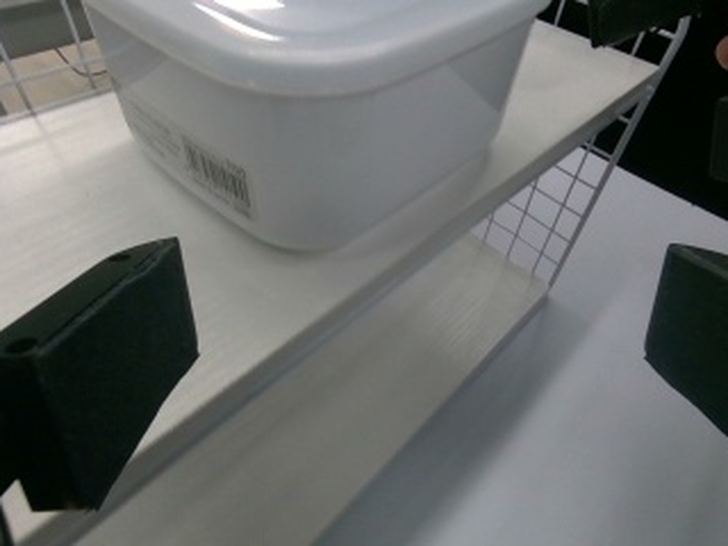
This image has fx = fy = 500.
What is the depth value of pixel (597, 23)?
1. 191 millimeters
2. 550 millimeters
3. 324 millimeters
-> 1
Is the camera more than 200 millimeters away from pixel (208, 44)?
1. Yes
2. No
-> 2
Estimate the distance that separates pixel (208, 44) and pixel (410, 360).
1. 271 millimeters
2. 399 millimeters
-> 1
